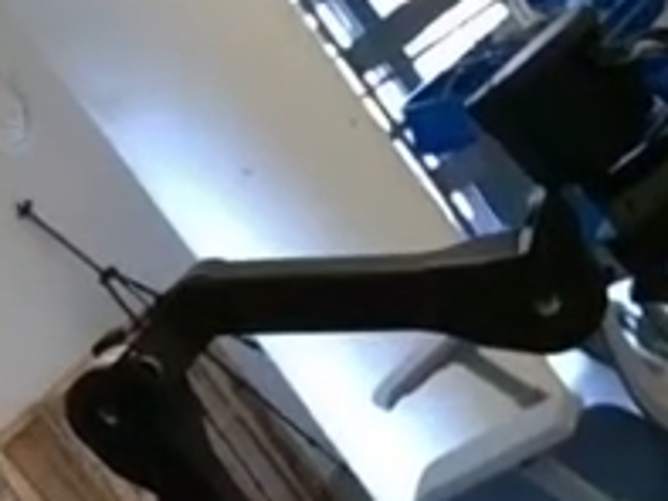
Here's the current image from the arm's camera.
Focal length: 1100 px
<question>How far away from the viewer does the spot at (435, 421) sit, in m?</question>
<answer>3.19 meters</answer>
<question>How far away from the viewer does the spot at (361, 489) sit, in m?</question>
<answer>3.83 meters</answer>
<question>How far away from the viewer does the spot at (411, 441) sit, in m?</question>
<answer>3.21 meters</answer>
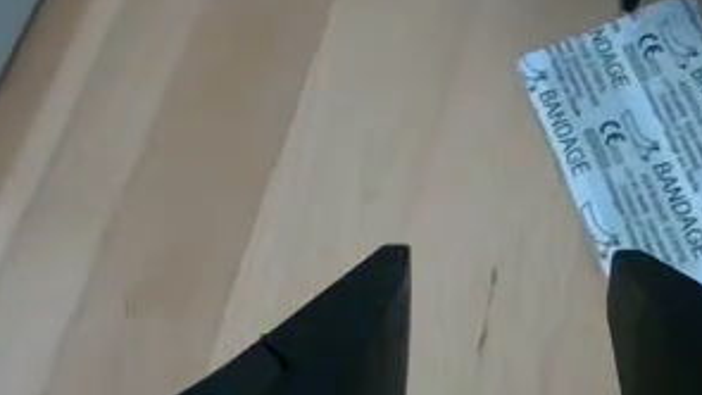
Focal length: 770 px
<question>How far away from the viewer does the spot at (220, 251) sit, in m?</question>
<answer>0.24 meters</answer>
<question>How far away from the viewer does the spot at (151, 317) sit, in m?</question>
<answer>0.24 meters</answer>
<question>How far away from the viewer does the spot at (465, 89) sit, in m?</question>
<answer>0.23 meters</answer>
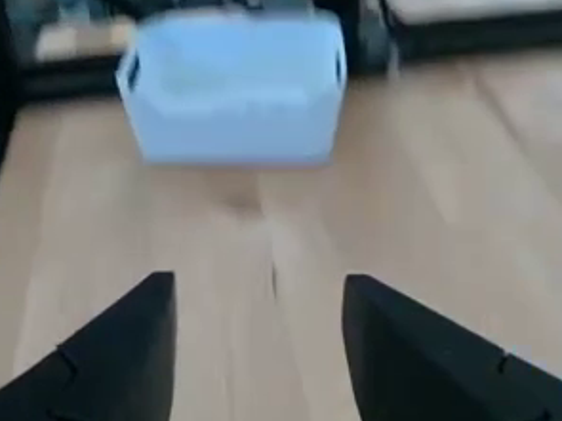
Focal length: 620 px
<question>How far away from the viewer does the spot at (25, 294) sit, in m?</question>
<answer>0.45 meters</answer>
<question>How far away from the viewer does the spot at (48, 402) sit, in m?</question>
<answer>0.06 meters</answer>
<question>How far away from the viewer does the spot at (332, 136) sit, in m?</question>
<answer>0.55 meters</answer>
